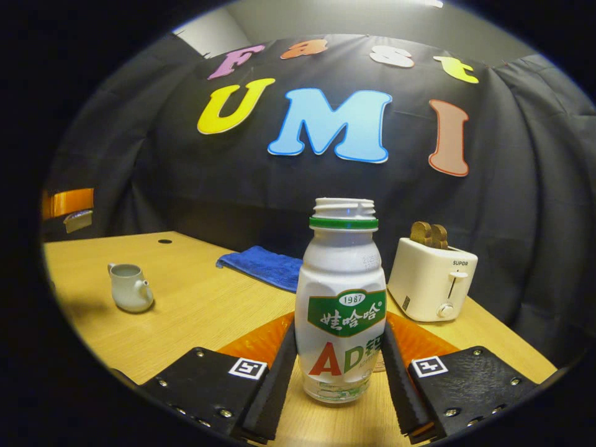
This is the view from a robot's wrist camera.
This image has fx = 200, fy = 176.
Q1. Need the farther of the counter near [211, 310] and pixel [273, 290] from the camera.
(A) pixel [273, 290] (B) the counter near [211, 310]
A1. (A)

Q2. Need the farther of pixel [248, 254] and pixel [398, 259] from the camera.
(A) pixel [398, 259] (B) pixel [248, 254]
A2. (B)

Q3. Need the farther of pixel [167, 249] and pixel [282, 312] from the camera.
(A) pixel [167, 249] (B) pixel [282, 312]
A3. (A)

Q4. What's the range from the camera to pixel [185, 252]?
(A) 43.2 inches (B) 21.8 inches
A4. (B)

Q5. the depth at pixel [280, 174]?
(A) 10.2 inches (B) 4.8 inches (C) 2.3 inches (D) 21.3 inches
A5. (D)

